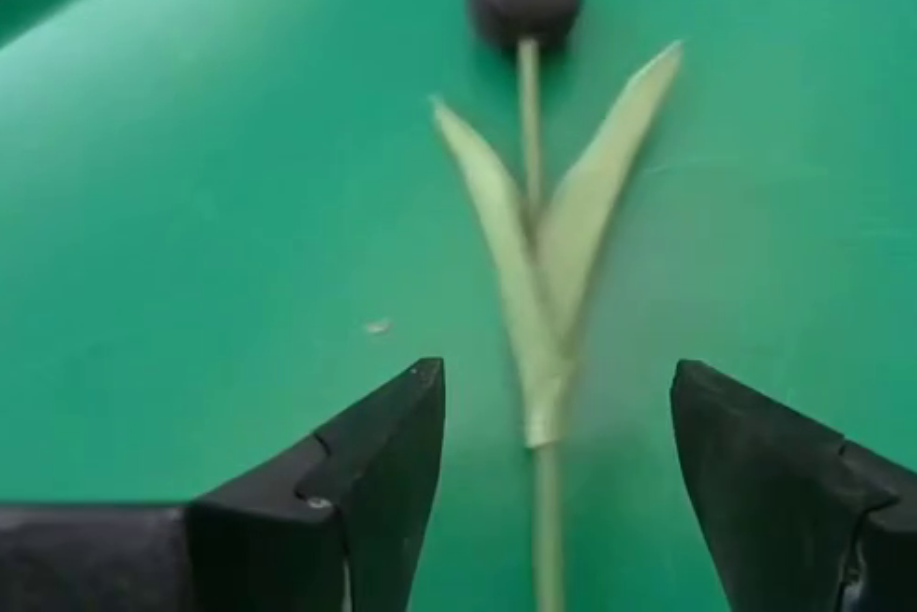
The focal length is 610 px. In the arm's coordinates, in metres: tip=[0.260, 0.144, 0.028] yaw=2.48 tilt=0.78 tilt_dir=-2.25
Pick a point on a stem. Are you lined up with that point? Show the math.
Stem: pixel (548, 525)
Going straight down, the gripper lands at: (548, 426)
Gap right in the image ≈ 0.000 m
Gap up in the image ≈ -0.021 m
Image right, in the arm's axes = (cos(yaw), sin(yaw)) = (cos(2.48), sin(2.48)) = (-0.789, 0.614)
Image up, in the arm's axes = (-sin(yaw), cos(yaw)) = (-0.614, -0.789)
Move = gap right * image right + gap up * image up = 0.000 * (-0.789, 0.614) + (-0.021) * (-0.614, -0.789) = (0.013, 0.017) m
New position = tip + move = (0.260, 0.144) + (0.013, 0.017) = (0.273, 0.161) m
Length of the move = sqrt(0.013^2 + 0.017^2) = 0.021 m
Lined up (within 0.02 m)? 0.021 >= 0.02, so no
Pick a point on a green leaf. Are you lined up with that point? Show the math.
Green leaf: pixel (573, 226)
Going straight down, the gripper lands at: (548, 426)
Gap right in the image ≈ 0.007 m
Gap up in the image ≈ 0.050 m
Image right, in the arm's axes = (cos(yaw), sin(yaw)) = (cos(2.48), sin(2.48)) = (-0.789, 0.614)
Image up, in the arm's axes = (-sin(yaw), cos(yaw)) = (-0.614, -0.789)
Move = gap right * image right + gap up * image up = 0.007 * (-0.789, 0.614) + 0.050 * (-0.614, -0.789) = (-0.036, -0.035) m
New position = tip + move = (0.260, 0.144) + (-0.036, -0.035) = (0.224, 0.109) m
Length of the move = sqrt((-0.036)^2 + (-0.035)^2) = 0.050 m
Lined up (within 0.02 m)? 0.050 >= 0.02, so no
